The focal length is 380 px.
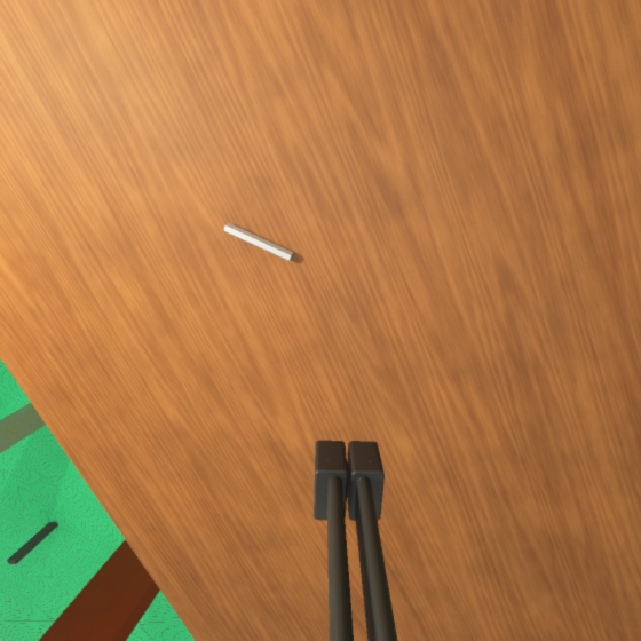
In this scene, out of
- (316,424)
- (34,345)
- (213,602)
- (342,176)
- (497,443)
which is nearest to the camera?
(342,176)

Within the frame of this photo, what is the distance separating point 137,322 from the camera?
1.346 ft

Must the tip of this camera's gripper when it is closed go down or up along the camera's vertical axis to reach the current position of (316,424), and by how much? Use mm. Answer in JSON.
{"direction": "down", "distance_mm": 59}

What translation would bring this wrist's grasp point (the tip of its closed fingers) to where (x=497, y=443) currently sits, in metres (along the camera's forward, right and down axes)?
(0.216, 0.149, 0.063)

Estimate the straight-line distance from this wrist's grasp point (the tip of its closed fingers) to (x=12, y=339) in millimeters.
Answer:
530

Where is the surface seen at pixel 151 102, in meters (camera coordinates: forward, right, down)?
(0.321, -0.141, -0.182)

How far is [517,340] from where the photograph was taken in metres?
0.304

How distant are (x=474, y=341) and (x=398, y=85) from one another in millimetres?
200

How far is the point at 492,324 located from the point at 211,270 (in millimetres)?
252

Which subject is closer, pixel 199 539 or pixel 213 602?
pixel 199 539

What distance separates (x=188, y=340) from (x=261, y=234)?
14.5 centimetres

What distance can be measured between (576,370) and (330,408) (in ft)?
0.694

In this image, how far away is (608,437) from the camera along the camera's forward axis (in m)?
0.311

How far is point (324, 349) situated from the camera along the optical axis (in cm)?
35.7

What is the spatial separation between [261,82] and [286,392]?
27.0 centimetres

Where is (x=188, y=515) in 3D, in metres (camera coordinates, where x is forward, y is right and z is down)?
(0.503, -0.173, 0.256)

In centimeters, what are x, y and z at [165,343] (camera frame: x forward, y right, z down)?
(41.0, -16.6, 2.5)

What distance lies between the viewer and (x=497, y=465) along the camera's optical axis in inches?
13.72

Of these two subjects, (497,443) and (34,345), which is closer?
(497,443)

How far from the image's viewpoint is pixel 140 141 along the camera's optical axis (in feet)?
1.102

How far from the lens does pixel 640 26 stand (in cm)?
22.2

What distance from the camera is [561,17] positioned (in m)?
0.230

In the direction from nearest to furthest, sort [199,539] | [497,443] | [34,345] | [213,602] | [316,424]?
[497,443] → [316,424] → [34,345] → [199,539] → [213,602]

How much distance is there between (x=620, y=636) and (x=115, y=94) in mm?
691

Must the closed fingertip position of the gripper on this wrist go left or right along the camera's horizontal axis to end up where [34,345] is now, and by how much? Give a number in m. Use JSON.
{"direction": "left", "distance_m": 0.358}

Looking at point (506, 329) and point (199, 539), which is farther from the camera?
point (199, 539)

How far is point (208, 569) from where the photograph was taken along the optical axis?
532 mm
